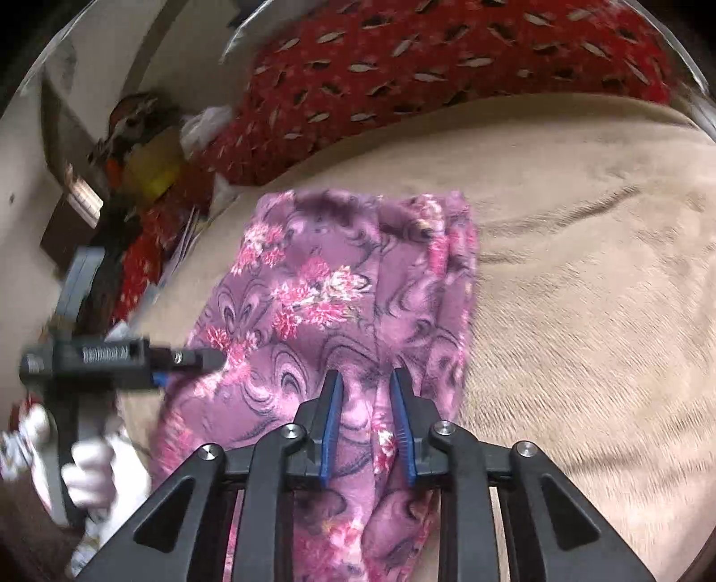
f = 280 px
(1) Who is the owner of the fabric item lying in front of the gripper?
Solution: The photo cannot show that.
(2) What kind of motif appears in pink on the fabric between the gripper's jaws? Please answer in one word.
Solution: Floral
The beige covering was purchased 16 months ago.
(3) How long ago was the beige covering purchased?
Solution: 16 months ago.
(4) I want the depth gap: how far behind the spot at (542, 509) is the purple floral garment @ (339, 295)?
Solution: 9.6 centimetres.
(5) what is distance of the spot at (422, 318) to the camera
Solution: 12.0 centimetres.
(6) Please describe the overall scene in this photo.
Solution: A purple fabric item with pink flowers lies on a beige, cloth-covered surface, with the dark jaws of a gripper in the foreground. Another dark gripper, held by a hand in a white glove, reaches in from the left. A red patterned item is at the back, and assorted clutter is visible at the upper left.
